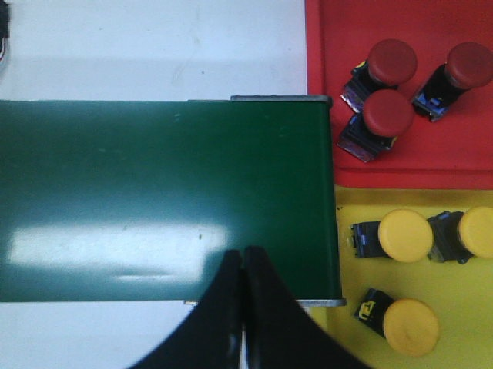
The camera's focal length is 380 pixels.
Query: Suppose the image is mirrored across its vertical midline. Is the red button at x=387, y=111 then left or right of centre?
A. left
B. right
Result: A. left
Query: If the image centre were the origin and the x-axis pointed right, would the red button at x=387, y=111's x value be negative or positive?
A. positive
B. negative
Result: A. positive
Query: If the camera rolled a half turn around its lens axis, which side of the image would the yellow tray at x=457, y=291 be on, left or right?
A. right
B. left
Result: B. left
